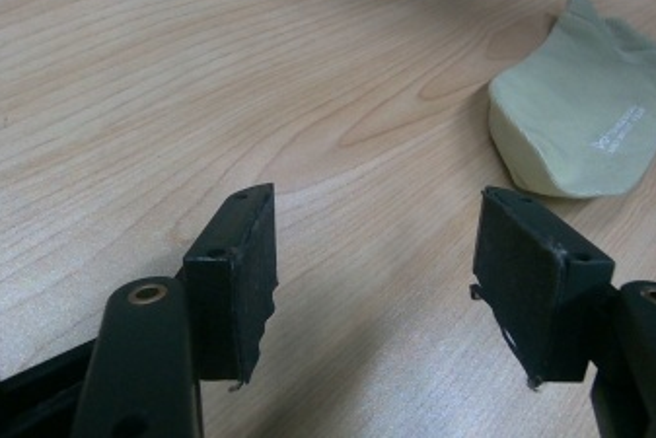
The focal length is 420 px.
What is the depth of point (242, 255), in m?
0.071
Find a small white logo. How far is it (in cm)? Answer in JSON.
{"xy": [610, 141], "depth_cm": 19.5}
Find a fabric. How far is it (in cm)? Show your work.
Location: (586, 102)
Opposite edges: (526, 58), (647, 167)
Size in the image = √((647 - 526)² + (167 - 58)²) = 163 px
True size ≈ 7.9 cm
Distance = focal length × true size / size in the image = 420 × 7.9 / 163 = 20.4 cm
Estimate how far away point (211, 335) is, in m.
0.070
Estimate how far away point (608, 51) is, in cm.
23.8
